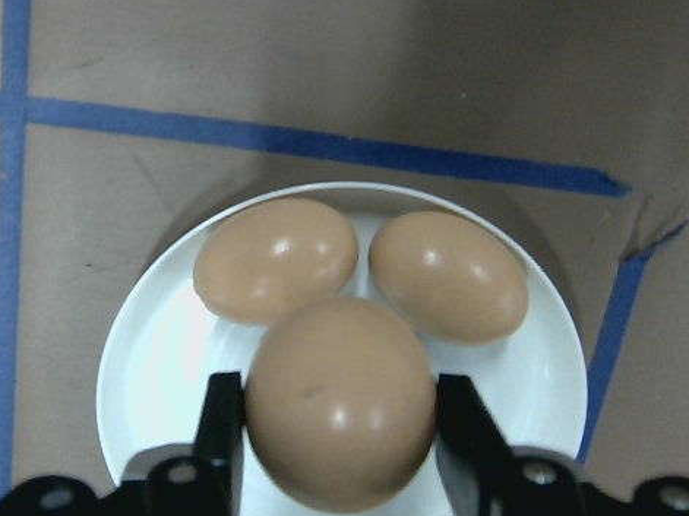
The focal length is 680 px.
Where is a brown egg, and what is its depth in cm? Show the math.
Pixel: (341, 401)
Opposite edges: (340, 296), (340, 512)
Apparent span = 512 − 296 = 216 px
True span ≈ 4.2 cm
Distance = focal length × true span / apparent span = 680 × 4.2 / 216 = 13.2 cm
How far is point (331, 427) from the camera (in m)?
0.12
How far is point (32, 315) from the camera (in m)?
0.27
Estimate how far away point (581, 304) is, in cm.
25.9
